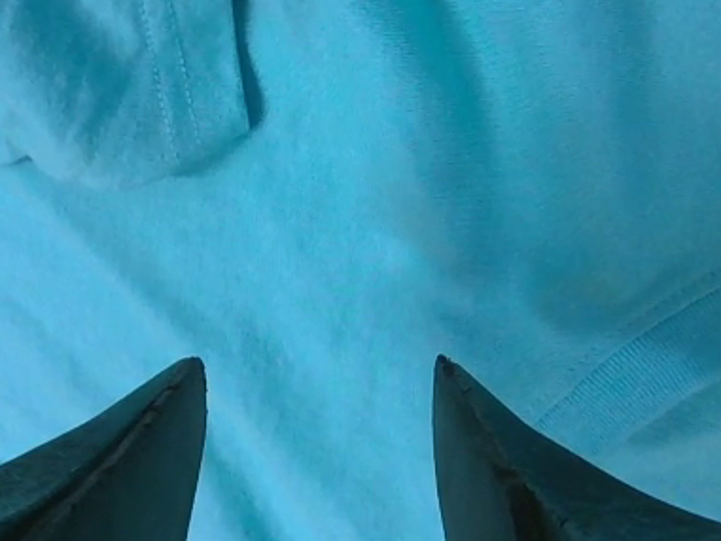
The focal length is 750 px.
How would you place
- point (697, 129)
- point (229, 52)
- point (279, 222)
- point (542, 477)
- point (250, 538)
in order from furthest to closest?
point (250, 538) → point (279, 222) → point (229, 52) → point (697, 129) → point (542, 477)

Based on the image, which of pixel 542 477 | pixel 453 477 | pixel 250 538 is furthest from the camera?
pixel 250 538

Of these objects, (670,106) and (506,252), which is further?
(506,252)

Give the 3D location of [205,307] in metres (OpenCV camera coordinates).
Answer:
(-0.044, 0.011, 0.212)

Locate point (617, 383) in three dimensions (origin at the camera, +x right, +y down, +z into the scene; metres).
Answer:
(0.059, 0.026, 0.171)

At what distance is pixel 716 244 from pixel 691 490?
62mm

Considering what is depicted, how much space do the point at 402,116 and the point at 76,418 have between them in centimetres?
16.3

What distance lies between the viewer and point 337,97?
17.4cm

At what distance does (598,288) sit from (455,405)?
68 mm

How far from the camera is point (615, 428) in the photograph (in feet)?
0.567

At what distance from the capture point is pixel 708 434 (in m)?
0.171

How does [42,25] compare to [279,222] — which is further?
[279,222]

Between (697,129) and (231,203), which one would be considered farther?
(231,203)

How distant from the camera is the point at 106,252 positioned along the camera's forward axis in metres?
0.218

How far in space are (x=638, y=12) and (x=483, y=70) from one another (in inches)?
1.25

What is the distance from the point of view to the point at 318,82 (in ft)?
0.576

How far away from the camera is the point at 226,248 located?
0.202 m

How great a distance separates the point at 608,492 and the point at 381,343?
0.117 meters

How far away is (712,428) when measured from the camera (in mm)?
170

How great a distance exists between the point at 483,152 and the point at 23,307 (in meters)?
0.163

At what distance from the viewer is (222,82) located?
0.576 feet

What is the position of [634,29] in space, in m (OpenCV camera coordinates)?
(0.054, -0.047, 0.147)

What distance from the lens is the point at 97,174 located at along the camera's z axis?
7.21 inches
